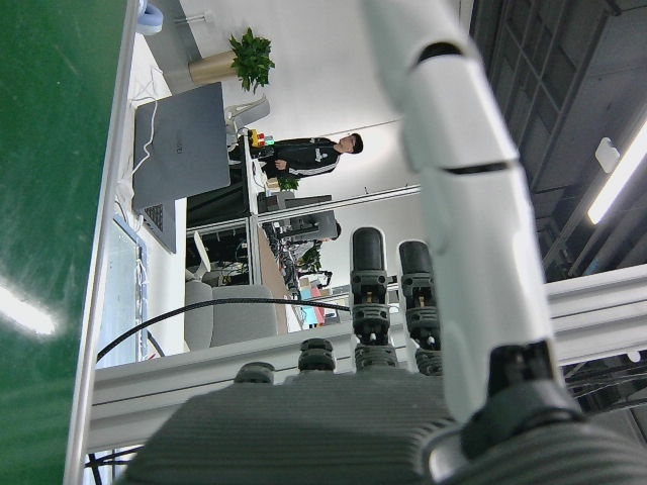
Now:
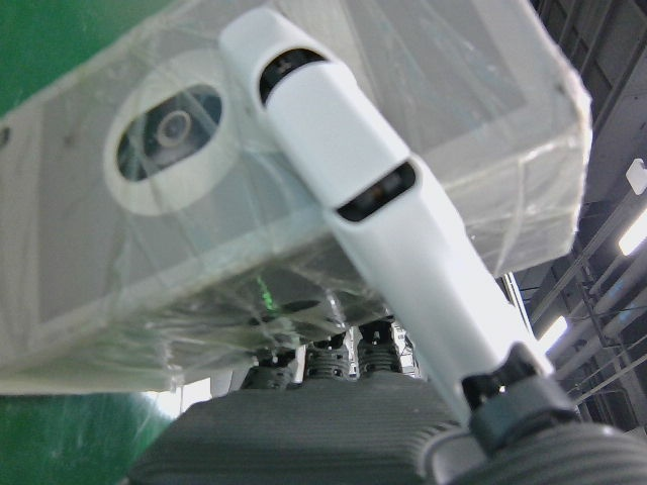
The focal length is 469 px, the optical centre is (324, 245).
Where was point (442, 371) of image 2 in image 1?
moved
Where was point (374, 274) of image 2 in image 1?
moved
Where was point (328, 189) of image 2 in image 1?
moved
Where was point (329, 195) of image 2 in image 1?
moved
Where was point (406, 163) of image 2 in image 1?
moved
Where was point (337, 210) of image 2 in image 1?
moved
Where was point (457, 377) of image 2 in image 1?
moved
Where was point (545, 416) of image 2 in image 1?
on the gripper
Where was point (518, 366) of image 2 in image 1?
on the gripper
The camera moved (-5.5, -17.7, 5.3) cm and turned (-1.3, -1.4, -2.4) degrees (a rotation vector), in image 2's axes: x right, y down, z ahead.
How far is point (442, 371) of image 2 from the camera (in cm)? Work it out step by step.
Match in image 1: it moved, so can't triangulate
Depth: about 11.7 cm
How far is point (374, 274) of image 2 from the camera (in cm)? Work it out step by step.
Match in image 1: it moved, so can't triangulate
Depth: about 12.2 cm
